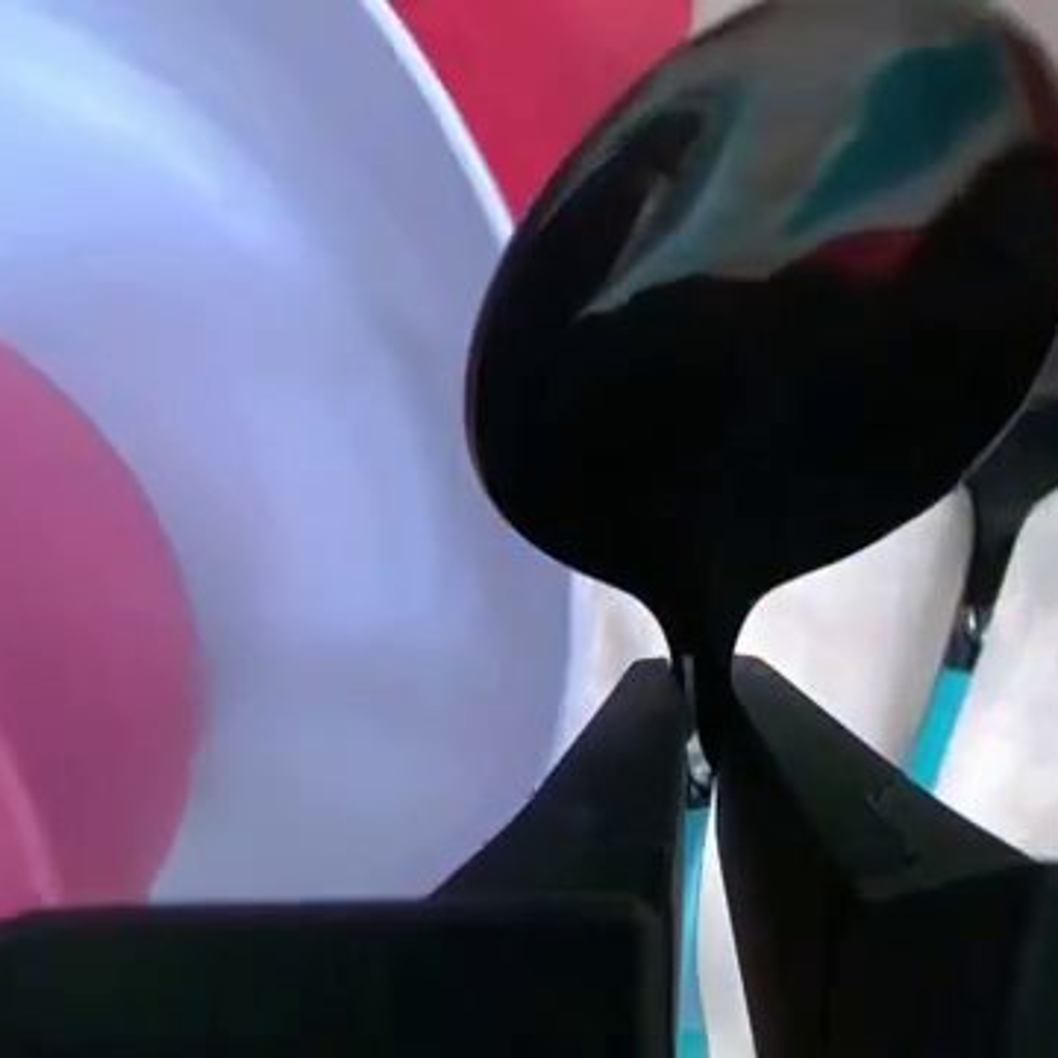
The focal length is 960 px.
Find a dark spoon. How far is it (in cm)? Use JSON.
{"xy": [774, 295], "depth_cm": 8.7}
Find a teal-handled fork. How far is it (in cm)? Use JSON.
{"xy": [1053, 442], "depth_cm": 14.9}
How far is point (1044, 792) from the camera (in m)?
0.164
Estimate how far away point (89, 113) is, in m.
0.173
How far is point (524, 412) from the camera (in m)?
0.091
